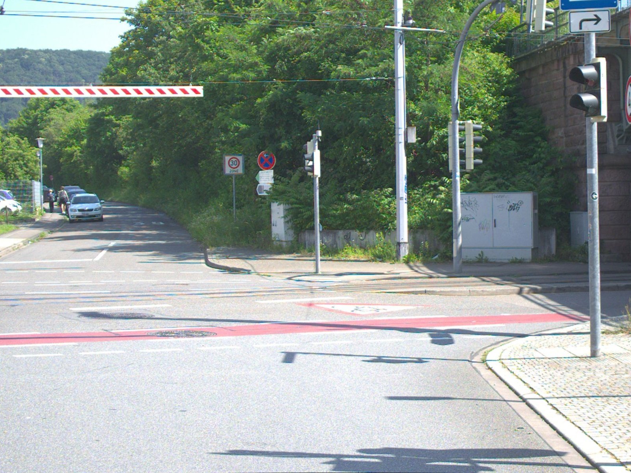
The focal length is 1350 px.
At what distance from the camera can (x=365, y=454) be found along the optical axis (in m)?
8.66

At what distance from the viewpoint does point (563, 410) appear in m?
10.5

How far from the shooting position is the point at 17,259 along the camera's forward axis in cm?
3749

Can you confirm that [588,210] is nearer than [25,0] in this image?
No

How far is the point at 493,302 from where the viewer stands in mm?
21479

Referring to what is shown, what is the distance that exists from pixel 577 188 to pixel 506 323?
17.8 metres

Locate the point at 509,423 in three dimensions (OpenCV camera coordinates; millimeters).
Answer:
(1456, 1394, 10112)

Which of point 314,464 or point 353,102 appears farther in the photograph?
point 353,102

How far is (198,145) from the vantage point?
6971 cm

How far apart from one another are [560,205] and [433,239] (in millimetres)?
3467

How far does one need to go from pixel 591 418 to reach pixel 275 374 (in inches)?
150

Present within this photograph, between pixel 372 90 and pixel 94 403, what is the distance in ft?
94.5

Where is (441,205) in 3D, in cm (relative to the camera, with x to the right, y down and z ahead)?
(338, -82, 3607)

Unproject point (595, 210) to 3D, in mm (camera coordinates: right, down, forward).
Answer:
(7271, -675, 35005)

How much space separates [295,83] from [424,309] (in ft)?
68.4

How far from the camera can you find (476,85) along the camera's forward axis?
3572 centimetres

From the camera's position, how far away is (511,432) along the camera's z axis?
9623 millimetres

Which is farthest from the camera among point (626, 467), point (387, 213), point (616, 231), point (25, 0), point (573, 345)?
point (387, 213)

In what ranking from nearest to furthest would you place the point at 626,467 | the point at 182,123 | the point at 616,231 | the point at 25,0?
the point at 626,467
the point at 25,0
the point at 616,231
the point at 182,123

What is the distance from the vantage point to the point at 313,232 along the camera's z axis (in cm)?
3743

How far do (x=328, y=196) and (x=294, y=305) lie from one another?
54.5 ft

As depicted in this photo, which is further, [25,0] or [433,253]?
[433,253]

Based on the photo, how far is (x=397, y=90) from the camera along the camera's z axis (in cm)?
3856
